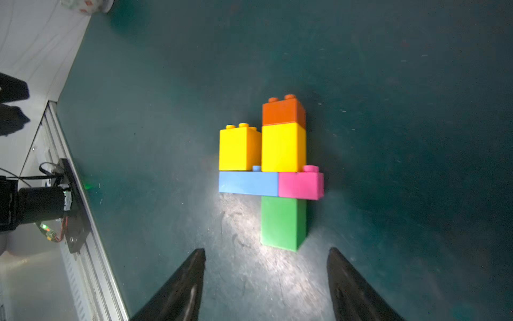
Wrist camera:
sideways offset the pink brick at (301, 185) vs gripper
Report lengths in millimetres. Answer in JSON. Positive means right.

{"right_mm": 32}

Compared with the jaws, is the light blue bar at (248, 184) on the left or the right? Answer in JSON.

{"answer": "left"}

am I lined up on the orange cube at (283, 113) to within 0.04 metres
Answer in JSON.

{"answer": false}

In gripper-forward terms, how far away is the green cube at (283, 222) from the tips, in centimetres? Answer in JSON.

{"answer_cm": 5.0}

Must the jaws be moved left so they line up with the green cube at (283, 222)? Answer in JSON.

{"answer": false}

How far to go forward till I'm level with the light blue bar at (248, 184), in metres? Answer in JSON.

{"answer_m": 0.074}

